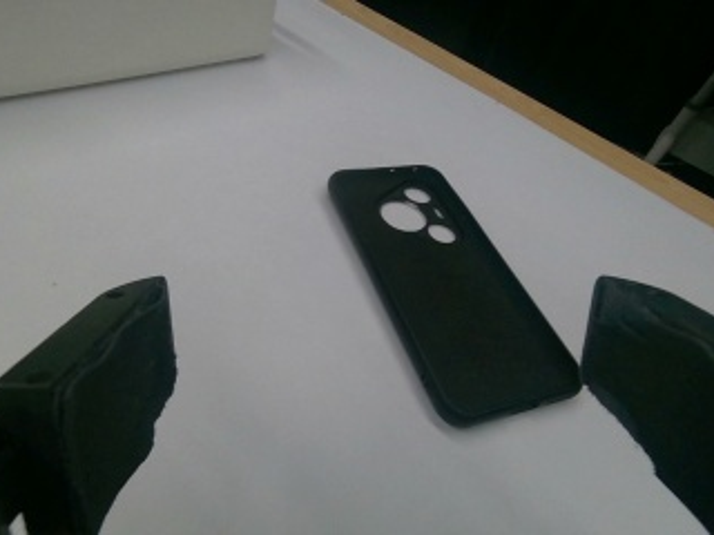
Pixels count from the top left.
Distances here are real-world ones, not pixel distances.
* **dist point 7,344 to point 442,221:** 0.23 m
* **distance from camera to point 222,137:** 0.31 m
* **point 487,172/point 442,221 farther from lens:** Point 487,172
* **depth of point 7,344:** 0.18 m
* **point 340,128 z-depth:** 0.35 m
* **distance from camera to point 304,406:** 0.19 m
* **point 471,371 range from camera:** 0.22 m
